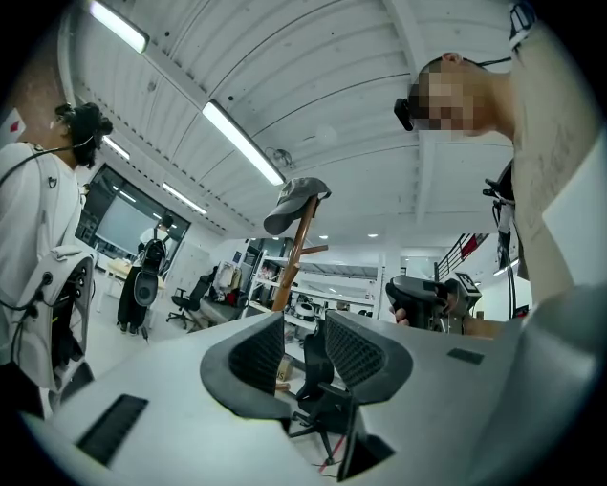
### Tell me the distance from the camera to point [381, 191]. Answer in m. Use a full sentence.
Seen from the camera, point [381, 191] lies at a depth of 1.86 metres.

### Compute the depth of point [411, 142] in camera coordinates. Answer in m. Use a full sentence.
The distance from the camera to point [411, 142] comes out to 1.11 metres.

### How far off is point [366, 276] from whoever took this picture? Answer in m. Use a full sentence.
The camera sees point [366, 276] at a depth of 2.19 metres.

